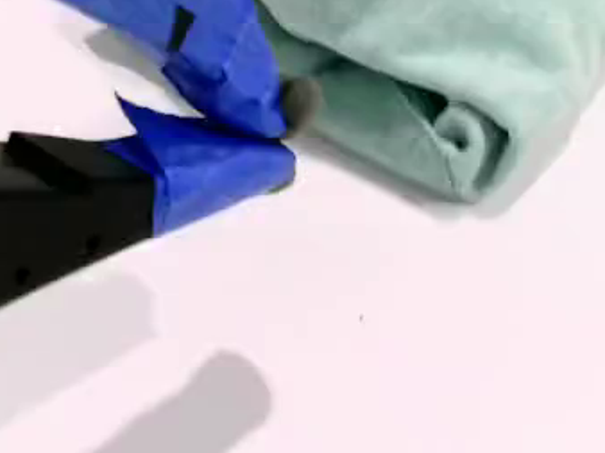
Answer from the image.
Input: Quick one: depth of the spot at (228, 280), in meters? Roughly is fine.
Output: Approx. 0.17 m
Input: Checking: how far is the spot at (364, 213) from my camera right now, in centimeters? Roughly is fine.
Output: Approx. 18 cm
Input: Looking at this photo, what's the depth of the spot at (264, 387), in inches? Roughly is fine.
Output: Approx. 6 in
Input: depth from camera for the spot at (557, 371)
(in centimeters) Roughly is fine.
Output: Approx. 15 cm
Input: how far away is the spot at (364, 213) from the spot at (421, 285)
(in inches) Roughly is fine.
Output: Approx. 1 in
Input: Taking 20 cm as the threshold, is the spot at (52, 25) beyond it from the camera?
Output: Yep
